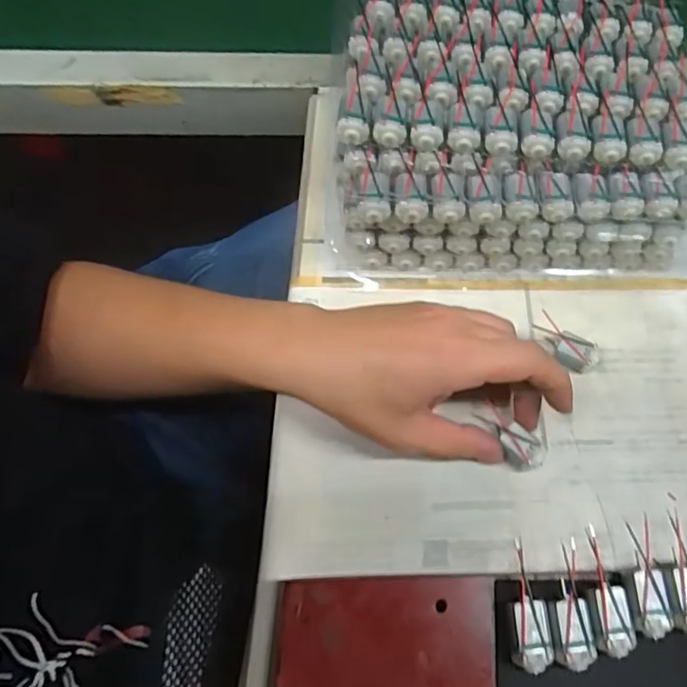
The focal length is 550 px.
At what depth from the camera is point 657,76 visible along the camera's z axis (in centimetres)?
31.4

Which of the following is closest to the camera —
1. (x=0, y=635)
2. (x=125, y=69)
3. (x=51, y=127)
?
(x=0, y=635)

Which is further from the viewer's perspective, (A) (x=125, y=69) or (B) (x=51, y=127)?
(B) (x=51, y=127)

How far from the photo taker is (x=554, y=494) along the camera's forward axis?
32.0cm

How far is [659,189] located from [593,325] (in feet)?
0.322

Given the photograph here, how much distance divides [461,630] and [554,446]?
11.2 cm

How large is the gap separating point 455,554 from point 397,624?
0.162 ft

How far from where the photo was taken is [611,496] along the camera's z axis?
31.6 centimetres

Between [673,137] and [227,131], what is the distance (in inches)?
14.80

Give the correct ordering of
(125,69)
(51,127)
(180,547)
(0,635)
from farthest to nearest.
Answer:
(51,127) > (125,69) > (180,547) > (0,635)

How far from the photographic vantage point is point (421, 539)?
320mm

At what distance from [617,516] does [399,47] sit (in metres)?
0.316

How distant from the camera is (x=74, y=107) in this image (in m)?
0.493

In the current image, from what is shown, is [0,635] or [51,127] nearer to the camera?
[0,635]

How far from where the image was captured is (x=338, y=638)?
28.5 centimetres

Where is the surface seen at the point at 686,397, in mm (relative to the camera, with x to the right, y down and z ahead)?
(221, 35, 329)

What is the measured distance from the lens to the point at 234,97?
467 millimetres

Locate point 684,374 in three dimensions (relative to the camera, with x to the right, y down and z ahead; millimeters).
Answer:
(225, 20, 335)

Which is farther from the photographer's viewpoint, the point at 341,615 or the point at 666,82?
the point at 666,82

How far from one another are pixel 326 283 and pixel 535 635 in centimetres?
23.4

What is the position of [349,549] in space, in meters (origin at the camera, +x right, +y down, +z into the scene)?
(0.008, 0.109, 0.323)

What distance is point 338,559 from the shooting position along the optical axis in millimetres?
322

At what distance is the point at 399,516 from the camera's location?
0.326 m
